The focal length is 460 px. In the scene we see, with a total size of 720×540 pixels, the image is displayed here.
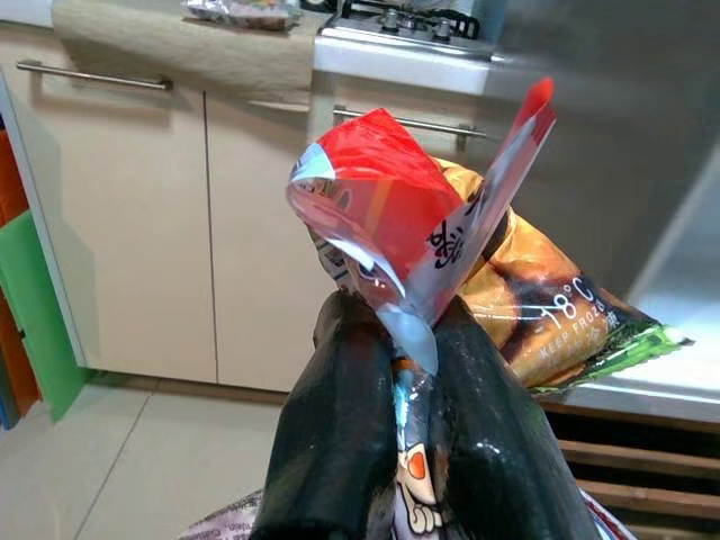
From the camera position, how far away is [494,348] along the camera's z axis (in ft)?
0.226

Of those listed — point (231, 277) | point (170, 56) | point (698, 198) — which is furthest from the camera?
point (231, 277)

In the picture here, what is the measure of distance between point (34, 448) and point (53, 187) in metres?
0.539

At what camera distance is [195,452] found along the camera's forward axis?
0.919m

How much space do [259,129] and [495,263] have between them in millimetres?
627

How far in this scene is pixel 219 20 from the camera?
589 mm

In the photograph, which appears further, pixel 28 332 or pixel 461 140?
pixel 28 332

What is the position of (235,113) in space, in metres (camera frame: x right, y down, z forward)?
(-0.181, -0.218, 0.660)

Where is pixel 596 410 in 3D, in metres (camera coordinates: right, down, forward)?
(0.171, 0.107, 0.326)

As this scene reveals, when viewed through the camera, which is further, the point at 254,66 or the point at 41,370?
the point at 41,370

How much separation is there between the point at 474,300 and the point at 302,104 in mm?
585

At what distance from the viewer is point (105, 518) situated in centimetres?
81.6

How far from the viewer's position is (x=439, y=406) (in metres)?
0.065

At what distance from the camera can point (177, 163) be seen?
2.317 feet

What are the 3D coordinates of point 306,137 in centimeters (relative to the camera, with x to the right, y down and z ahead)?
(-7.9, -18.6, 67.6)

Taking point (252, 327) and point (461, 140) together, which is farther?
point (252, 327)

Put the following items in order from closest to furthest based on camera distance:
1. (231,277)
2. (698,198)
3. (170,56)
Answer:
1. (698,198)
2. (170,56)
3. (231,277)

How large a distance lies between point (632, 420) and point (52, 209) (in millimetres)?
863

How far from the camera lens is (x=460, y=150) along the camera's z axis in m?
0.676

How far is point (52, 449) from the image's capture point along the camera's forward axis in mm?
901

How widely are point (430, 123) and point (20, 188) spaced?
0.679 metres

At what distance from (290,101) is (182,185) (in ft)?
0.769

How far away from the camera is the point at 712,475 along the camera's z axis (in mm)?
309
